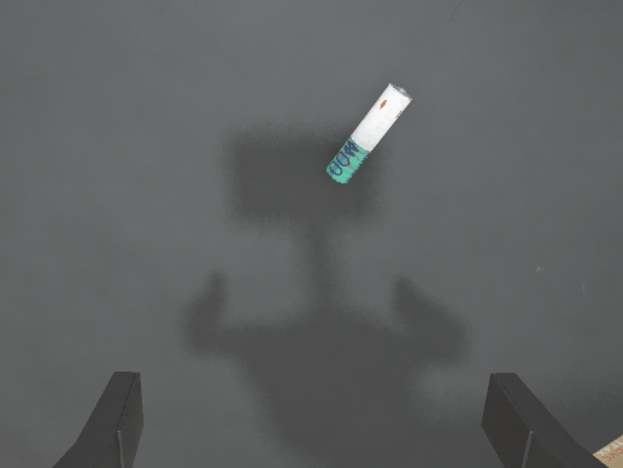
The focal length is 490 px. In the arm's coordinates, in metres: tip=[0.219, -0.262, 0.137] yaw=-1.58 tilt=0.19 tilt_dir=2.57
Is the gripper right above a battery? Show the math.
Battery: pixel (369, 133)
Going straight down, the gripper lands at: (313, 175)
Offset right in the picture ≈ 0.021 m
Offset up in the picture ≈ 0.025 m
Picture right, in the arm's axes = (cos(yaw), sin(yaw)) = (cos(-1.58), sin(-1.58)) = (-0.009, -1.000)
Picture up, in the arm's axes = (-sin(yaw), cos(yaw)) = (1.000, -0.009)
Move = offset right × picture right + offset up × picture up = 0.021 × (-0.009, -1.000) + 0.025 × (1.000, -0.009) = (0.025, -0.021) m
Goal = tip + move = (0.219, -0.262) + (0.025, -0.021) = (0.244, -0.283) m
Distance to move = √(0.025² + (-0.021)²) = 0.033 m
Lined up (within 0.02 m)? 0.033 ≥ 0.02, so no
